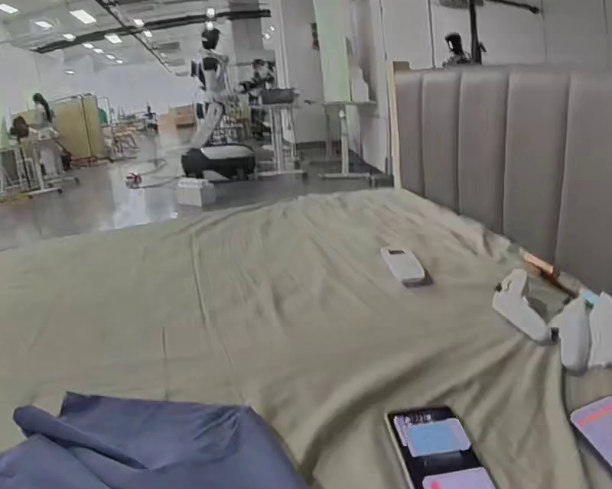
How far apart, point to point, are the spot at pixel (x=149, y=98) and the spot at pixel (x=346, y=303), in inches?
About 271.5in, straight-line.

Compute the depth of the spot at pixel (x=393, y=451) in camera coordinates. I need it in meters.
Maybe 0.351m.

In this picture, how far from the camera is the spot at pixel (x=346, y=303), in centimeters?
I'd say 62.2cm.

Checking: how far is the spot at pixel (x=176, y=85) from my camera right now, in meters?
6.621m, roughly.

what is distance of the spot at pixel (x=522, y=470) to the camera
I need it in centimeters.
About 32.1cm from the camera.

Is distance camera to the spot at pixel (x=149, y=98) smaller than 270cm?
No

